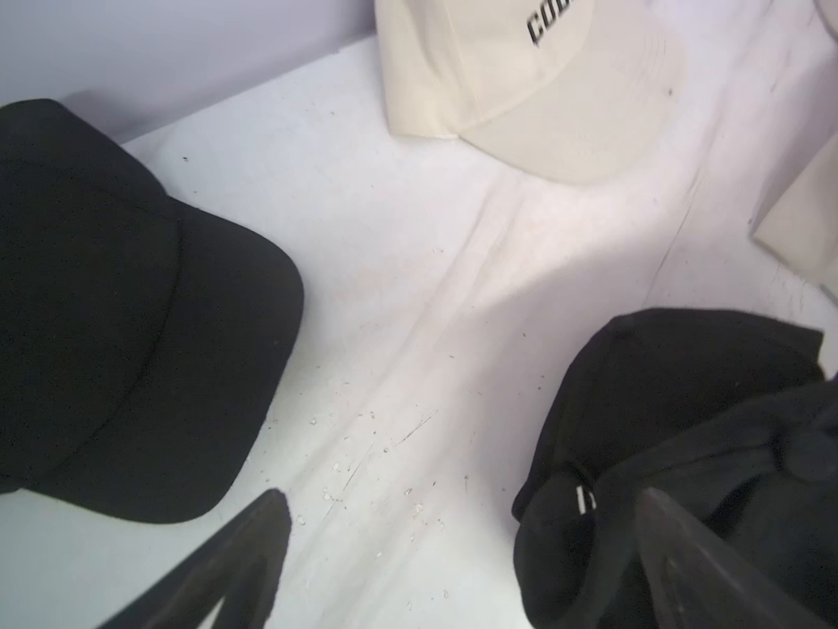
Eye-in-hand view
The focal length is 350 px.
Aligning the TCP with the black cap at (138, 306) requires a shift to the left.
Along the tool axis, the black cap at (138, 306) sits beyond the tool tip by 4.6 inches.
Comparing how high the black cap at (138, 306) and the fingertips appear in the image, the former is higher.
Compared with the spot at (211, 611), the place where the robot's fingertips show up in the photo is higher.
